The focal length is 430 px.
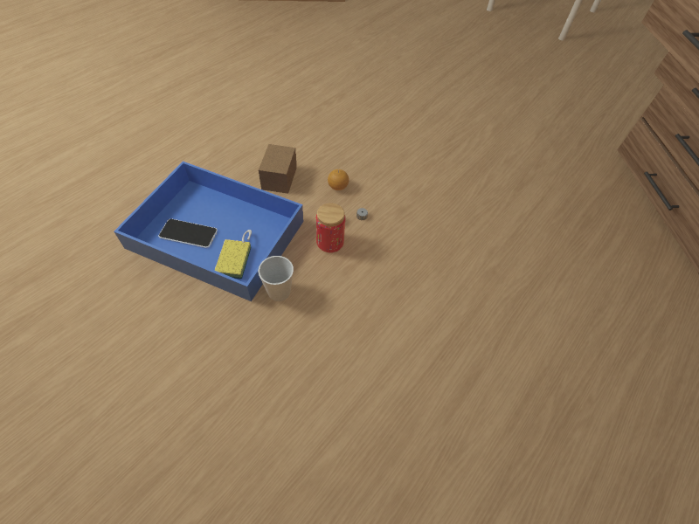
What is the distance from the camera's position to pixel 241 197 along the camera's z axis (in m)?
1.30

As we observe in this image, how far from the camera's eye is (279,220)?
1.27m

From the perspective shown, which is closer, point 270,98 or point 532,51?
point 270,98

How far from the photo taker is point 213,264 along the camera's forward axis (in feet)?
3.84

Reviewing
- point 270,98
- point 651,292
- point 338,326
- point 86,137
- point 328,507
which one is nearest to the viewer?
point 328,507

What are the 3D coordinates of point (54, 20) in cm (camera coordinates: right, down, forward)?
(-126.4, -103.6, 184.4)

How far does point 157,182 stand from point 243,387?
2.388 ft

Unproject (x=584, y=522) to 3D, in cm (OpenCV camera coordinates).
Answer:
(47.4, 52.5, 86.6)

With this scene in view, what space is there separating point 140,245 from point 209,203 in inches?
9.72

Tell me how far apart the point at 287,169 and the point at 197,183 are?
29.3cm

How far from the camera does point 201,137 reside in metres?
1.47

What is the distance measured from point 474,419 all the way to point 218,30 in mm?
1842

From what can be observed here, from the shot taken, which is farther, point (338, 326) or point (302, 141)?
point (302, 141)

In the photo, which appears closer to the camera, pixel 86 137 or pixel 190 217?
pixel 190 217

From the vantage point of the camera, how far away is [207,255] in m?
1.19

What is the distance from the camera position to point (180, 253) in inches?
46.63

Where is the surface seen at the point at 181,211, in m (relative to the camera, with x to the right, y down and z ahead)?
(-0.497, -0.148, 1.270)

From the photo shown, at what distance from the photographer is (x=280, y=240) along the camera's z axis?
3.775 feet

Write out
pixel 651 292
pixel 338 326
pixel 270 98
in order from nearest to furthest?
pixel 338 326
pixel 651 292
pixel 270 98

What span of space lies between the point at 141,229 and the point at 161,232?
5.8cm

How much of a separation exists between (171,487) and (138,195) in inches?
32.99

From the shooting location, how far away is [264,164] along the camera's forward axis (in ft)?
4.22

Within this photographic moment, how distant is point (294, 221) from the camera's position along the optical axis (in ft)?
3.93
